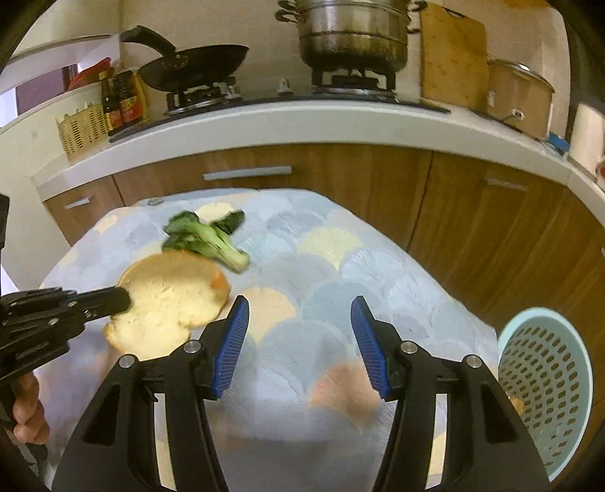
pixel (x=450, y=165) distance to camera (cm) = 31.9
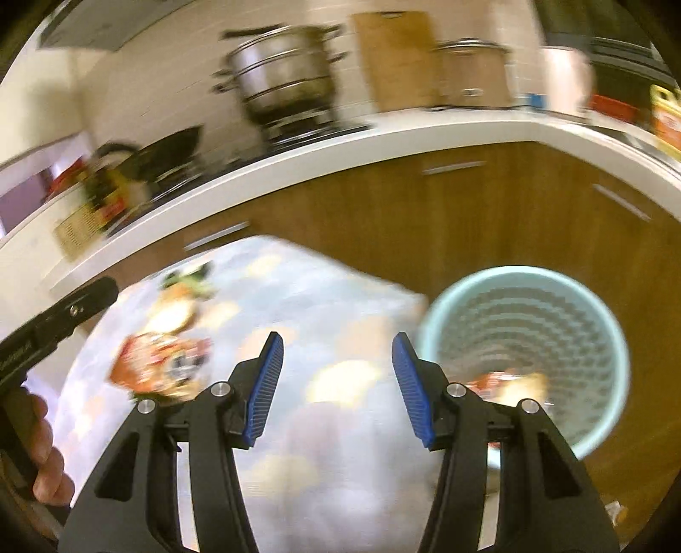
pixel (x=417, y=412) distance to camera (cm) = 7.7
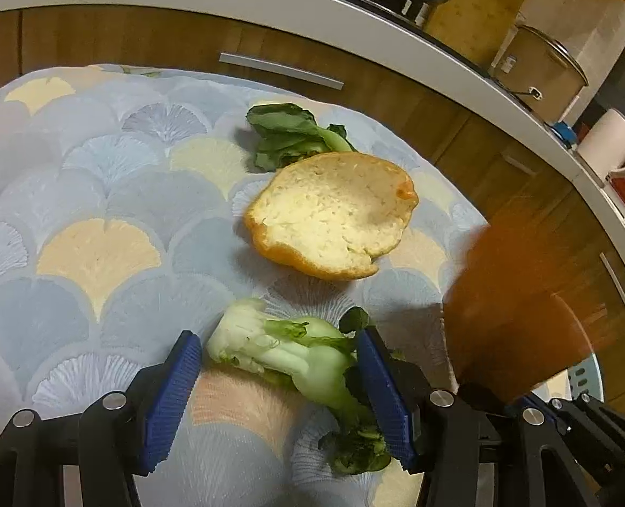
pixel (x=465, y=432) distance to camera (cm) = 6.6
